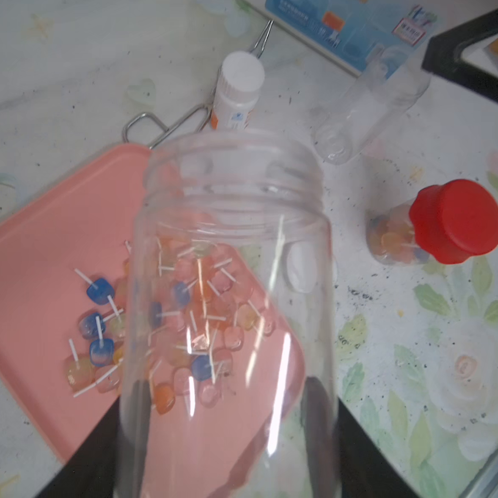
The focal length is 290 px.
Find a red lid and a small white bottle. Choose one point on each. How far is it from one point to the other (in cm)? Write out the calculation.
Red lid: at (455, 215), depth ≈ 24.8 cm
Small white bottle: at (241, 79), depth ≈ 26.7 cm
Gap across the image ≈ 22.1 cm
Depth gap = 26.7 - 24.8 = 1.9 cm
Total distance = sqrt(gap across the image^2 + depth gap^2) = sqrt(22.1^2 + 1.9^2) = 22.2 cm
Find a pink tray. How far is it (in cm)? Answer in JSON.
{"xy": [13, 285], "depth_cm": 26.6}
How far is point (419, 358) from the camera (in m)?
0.322
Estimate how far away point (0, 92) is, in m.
0.309
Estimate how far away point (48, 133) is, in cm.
30.8
